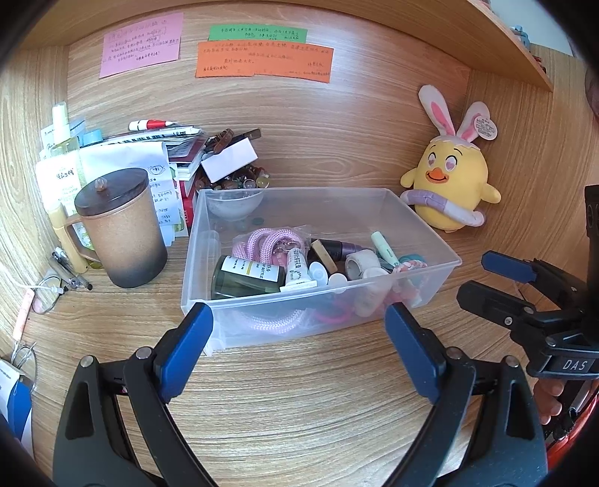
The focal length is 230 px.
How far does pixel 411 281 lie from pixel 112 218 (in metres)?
0.276

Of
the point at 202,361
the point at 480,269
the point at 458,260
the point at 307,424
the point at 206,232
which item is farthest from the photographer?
the point at 480,269

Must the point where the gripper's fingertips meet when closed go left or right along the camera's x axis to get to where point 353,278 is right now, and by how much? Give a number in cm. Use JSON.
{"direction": "right", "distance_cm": 5.7}

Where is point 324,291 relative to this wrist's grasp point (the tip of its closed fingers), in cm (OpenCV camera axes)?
(1.7, -0.1, 2.3)

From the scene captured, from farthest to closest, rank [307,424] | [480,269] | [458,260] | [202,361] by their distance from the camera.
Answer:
[480,269], [458,260], [202,361], [307,424]

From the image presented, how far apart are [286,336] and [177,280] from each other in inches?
5.57

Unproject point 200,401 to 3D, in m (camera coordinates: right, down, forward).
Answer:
(-0.079, 0.128, 0.139)

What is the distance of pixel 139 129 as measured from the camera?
0.859ft

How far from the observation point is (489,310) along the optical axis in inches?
3.63

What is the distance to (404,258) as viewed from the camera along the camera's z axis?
25.9 centimetres

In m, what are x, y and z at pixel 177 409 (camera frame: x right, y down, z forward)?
(-0.098, 0.134, 0.128)

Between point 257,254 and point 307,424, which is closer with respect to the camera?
point 307,424

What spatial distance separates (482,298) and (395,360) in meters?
0.119

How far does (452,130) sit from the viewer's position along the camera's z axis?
1.083 ft

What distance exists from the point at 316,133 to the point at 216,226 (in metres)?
0.224

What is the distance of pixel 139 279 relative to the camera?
20.7 centimetres

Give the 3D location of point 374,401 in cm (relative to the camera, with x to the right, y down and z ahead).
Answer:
(6.4, 13.5, 15.4)

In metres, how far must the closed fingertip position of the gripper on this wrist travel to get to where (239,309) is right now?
0.042

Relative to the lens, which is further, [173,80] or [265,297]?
[173,80]

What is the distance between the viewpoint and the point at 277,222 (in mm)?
312

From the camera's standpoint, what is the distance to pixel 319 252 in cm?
24.3

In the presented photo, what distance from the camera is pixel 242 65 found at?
261 mm

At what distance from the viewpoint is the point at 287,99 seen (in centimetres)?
31.2

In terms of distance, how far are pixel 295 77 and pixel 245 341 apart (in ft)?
1.175

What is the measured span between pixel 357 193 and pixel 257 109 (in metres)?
0.201

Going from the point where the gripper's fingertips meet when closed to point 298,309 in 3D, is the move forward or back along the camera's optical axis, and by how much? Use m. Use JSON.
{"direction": "forward", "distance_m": 0.032}

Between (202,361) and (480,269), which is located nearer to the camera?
(202,361)
